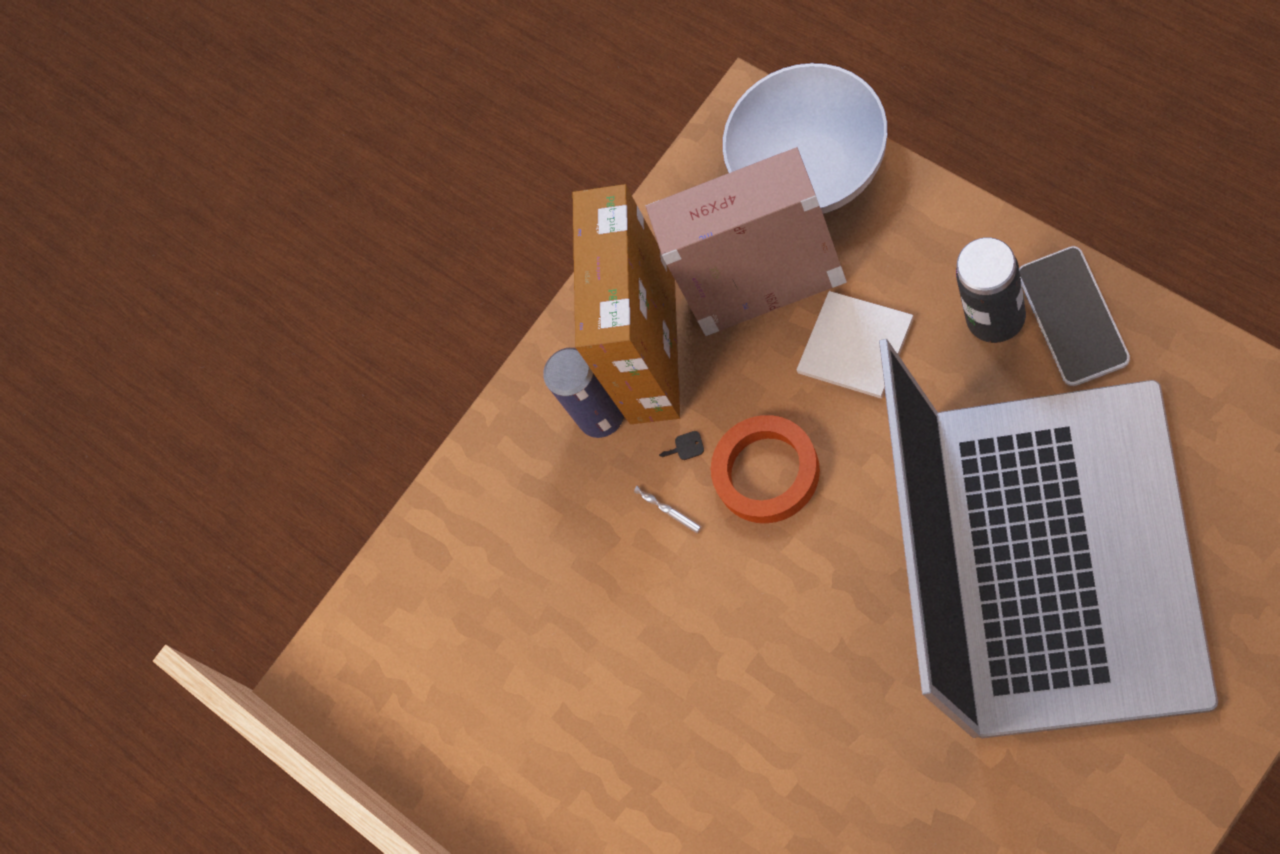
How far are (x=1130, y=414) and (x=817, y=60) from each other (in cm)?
129.5

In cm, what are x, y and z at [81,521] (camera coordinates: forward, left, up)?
(308.3, 90.2, -15.3)

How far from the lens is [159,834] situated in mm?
2859

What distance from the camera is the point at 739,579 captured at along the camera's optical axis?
6.419 feet

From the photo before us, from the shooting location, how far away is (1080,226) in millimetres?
2837

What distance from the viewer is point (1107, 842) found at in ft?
5.835

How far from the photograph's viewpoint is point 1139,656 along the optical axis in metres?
1.819

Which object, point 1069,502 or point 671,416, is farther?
point 671,416

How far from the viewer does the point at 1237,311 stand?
8.964 ft

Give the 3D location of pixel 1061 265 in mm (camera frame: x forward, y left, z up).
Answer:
(1981, -437, 168)

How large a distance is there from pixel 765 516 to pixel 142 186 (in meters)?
1.737

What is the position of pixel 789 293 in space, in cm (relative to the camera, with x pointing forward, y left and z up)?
(202.8, -15.9, 14.2)

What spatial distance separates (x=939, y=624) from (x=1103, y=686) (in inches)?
7.69

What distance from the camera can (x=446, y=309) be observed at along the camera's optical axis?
10.020ft

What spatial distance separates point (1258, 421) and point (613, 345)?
64.0 cm

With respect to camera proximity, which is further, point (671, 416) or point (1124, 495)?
point (671, 416)

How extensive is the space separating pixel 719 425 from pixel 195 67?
1.705 meters

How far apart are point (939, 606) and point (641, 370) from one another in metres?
0.383

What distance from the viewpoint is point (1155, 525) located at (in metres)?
1.859

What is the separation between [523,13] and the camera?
3.219 metres
